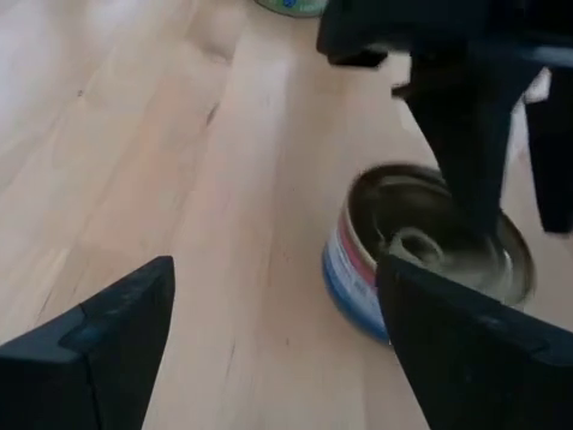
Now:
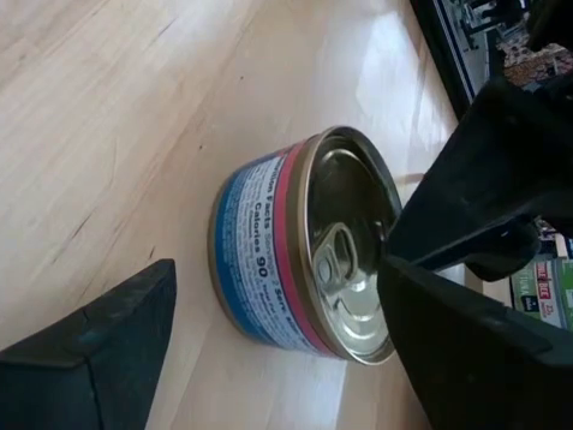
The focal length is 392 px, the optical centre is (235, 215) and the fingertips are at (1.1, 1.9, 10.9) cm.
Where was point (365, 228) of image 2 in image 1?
[444, 221]
